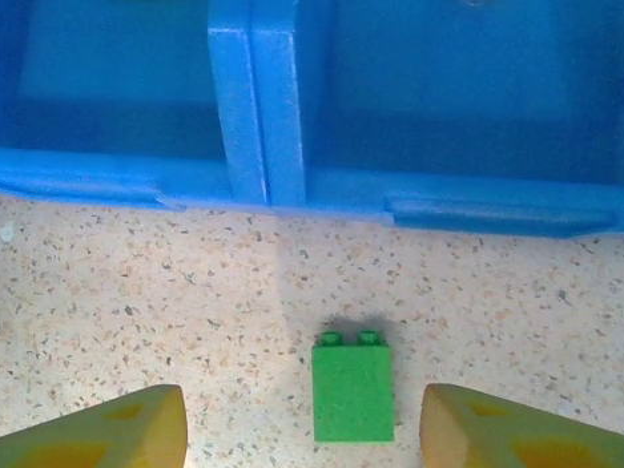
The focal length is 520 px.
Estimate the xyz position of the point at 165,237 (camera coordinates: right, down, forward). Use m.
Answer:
(-0.067, 0.001, 0.238)

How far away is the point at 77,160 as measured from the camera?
0.613ft

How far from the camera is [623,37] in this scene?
0.225m

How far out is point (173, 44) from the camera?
243mm

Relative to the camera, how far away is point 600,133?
0.223m

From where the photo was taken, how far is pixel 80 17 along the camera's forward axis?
0.814 ft

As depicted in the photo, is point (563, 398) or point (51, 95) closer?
point (563, 398)

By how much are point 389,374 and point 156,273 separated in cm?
11.2

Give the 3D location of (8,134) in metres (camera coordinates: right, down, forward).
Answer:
(-0.144, -0.047, 0.239)

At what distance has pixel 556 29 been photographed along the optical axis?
0.753ft

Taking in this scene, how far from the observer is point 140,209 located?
9.44 inches

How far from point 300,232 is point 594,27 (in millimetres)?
158

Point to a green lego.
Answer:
[354,387]

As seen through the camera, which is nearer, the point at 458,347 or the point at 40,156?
the point at 40,156

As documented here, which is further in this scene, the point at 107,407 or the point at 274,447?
the point at 274,447

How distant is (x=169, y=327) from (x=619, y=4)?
0.805 feet

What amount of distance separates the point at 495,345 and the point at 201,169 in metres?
0.141

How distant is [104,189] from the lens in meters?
0.192
